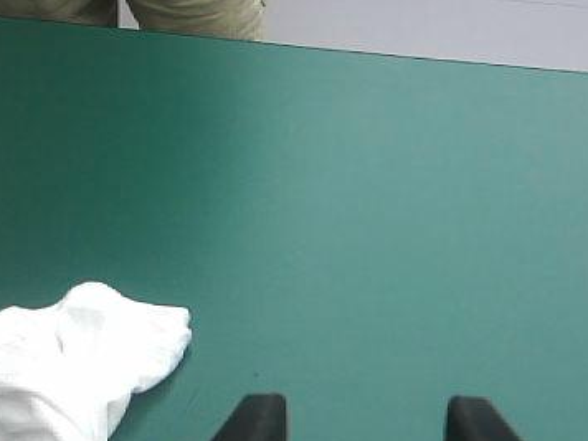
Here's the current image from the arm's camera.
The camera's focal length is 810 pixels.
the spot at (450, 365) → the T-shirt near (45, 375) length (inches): 9.5
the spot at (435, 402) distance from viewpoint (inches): 19.4
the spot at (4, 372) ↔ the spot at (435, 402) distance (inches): 9.8
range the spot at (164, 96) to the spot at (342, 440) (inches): 14.6
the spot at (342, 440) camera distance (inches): 18.7
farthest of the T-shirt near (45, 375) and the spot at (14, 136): spot at (14, 136)
